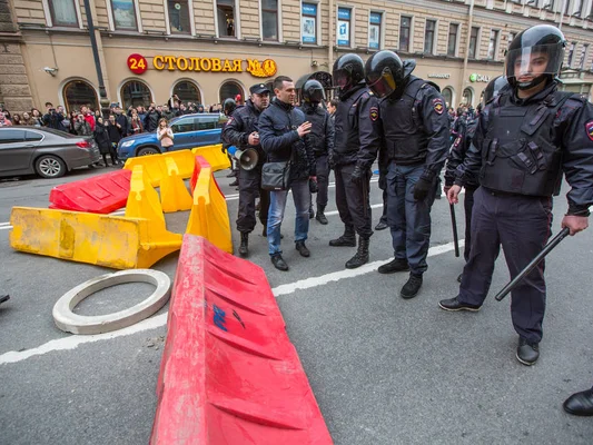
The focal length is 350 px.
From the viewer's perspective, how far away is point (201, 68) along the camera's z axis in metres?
17.6

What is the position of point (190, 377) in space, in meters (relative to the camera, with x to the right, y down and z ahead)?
(-0.46, 0.68, 1.53)

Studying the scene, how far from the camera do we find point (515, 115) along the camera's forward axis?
2.20 meters

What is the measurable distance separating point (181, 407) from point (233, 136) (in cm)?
337

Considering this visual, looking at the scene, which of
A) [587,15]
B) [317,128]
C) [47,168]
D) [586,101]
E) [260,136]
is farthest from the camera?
[587,15]

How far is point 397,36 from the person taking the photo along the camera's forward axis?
22771 mm

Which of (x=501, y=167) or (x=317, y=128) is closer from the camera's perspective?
(x=501, y=167)

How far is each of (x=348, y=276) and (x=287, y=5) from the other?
19.7m

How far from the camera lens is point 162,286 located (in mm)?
3277

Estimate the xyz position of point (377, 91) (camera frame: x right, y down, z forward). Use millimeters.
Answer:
(740, -1188, 3141)

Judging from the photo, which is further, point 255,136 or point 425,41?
point 425,41

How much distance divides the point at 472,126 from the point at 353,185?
1.34 m

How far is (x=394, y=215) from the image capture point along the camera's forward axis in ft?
11.4

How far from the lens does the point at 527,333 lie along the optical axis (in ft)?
7.75

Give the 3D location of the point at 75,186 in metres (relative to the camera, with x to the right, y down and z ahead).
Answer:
(-3.48, -0.57, 5.53)

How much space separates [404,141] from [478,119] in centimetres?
76

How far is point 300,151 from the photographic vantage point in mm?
3894

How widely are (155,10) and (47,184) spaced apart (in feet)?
37.5

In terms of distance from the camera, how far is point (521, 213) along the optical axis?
2.26 meters

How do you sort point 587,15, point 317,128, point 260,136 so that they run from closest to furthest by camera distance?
1. point 260,136
2. point 317,128
3. point 587,15

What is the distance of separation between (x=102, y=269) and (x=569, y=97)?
4.46 metres

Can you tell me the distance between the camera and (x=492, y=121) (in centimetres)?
235

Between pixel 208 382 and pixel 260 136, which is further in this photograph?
pixel 260 136
